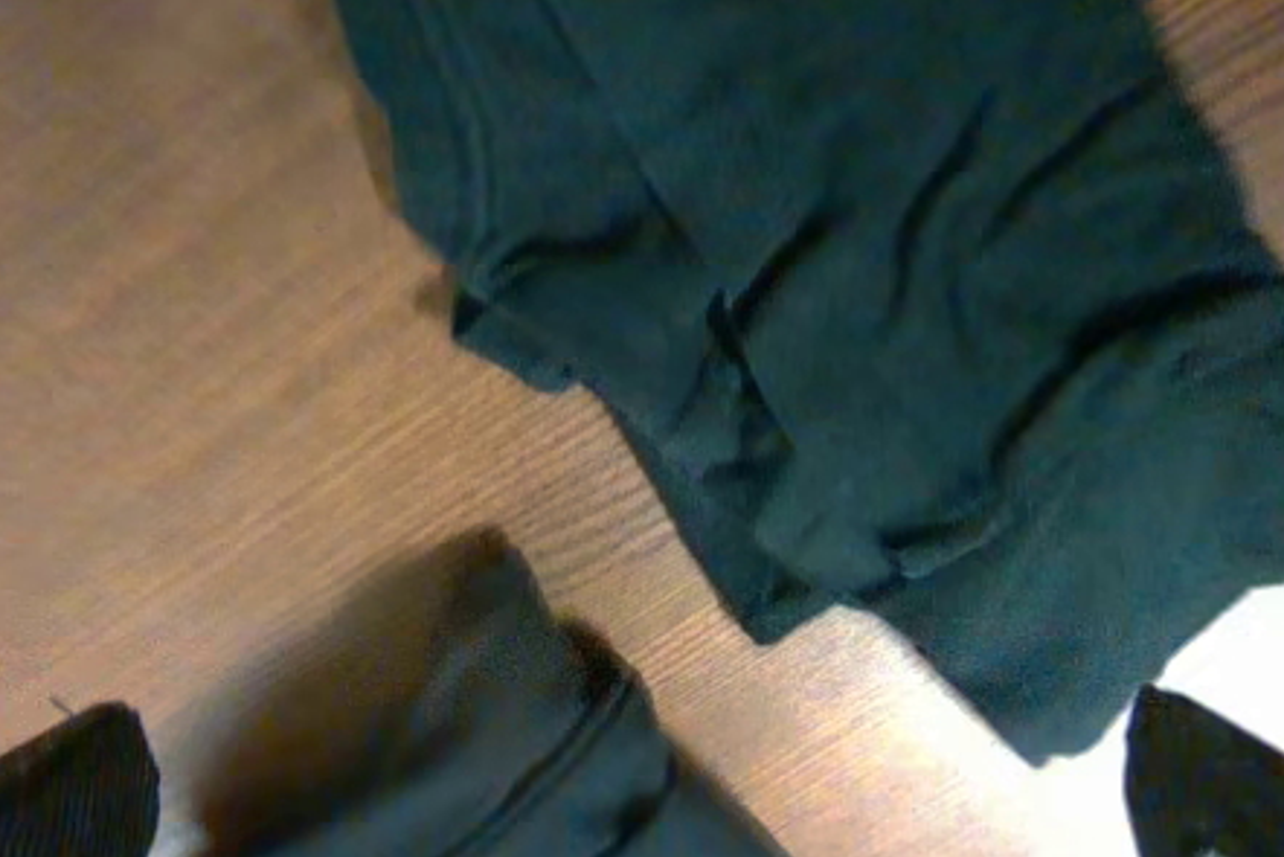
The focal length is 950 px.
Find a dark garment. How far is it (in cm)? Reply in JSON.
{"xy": [820, 181], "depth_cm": 21.6}
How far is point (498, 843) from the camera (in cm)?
22.6
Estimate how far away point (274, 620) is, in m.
0.249
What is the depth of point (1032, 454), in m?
0.221
